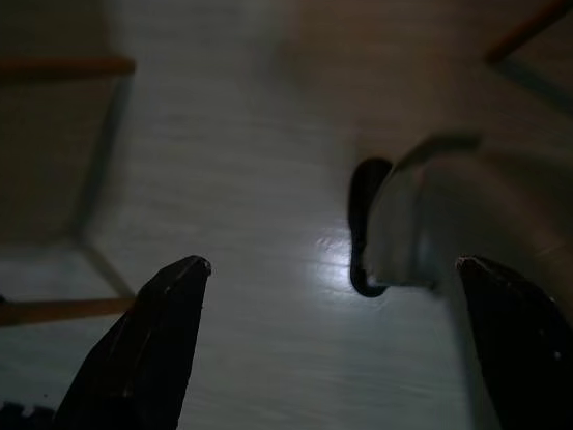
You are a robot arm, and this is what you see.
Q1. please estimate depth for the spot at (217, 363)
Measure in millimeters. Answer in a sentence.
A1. The distance between the lens and the spot at (217, 363) is 654 millimeters.

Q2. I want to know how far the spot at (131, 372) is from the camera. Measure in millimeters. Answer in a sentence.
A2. From the viewpoint of this photo, the spot at (131, 372) is 69 millimeters away.

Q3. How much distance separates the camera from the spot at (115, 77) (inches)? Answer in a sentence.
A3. The spot at (115, 77) is at a depth of 24.7 inches.

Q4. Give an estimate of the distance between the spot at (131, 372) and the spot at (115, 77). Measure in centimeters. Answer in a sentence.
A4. The segment joining the spot at (131, 372) and the spot at (115, 77) has a length of 64.2 centimeters.

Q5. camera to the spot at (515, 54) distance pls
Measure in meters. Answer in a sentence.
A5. The z-distance from the camera to the spot at (515, 54) is 0.547 meters.

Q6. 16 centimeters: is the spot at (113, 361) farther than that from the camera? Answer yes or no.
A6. no

